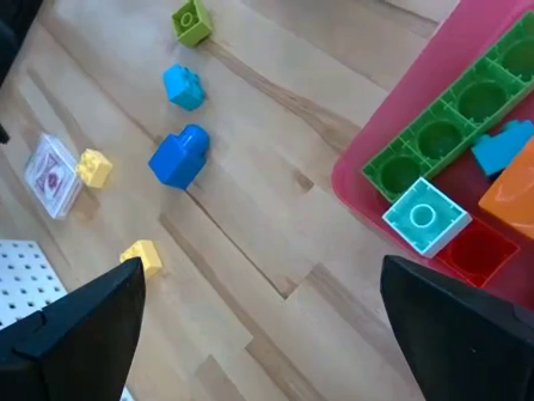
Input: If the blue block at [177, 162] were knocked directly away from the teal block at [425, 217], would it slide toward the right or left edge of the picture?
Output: left
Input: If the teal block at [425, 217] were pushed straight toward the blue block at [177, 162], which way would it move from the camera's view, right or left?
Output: left
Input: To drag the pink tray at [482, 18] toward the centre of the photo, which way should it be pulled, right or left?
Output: left
